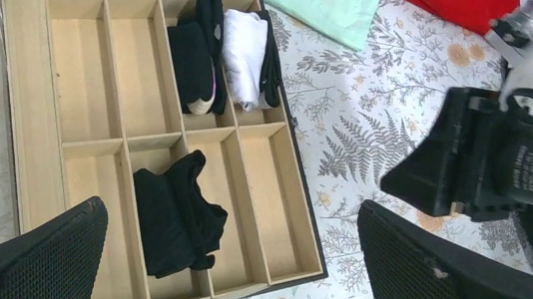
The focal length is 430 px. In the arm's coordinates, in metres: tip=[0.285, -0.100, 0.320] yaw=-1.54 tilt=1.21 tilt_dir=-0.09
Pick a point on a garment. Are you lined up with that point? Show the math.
Garment: pixel (245, 26)
Going straight down, the gripper lands at: (149, 260)
Gap right in the image ~ 0.080 m
Gap up in the image ~ 0.239 m
Image right, in the arm's axes = (cos(yaw), sin(yaw)) = (cos(-1.54), sin(-1.54)) = (0.031, -1.000)
Image up, in the arm's axes = (-sin(yaw), cos(yaw)) = (1.000, 0.031)
Move = gap right * image right + gap up * image up = 0.080 * (0.031, -1.000) + 0.239 * (1.000, 0.031) = (0.241, -0.073) m
Target = tip + move = (0.285, -0.100) + (0.241, -0.073) = (0.526, -0.173) m
Length of the move = sqrt(0.241**2 + (-0.073)**2) = 0.252 m
Lined up (within 0.02 m)? 0.252 >= 0.02, so no
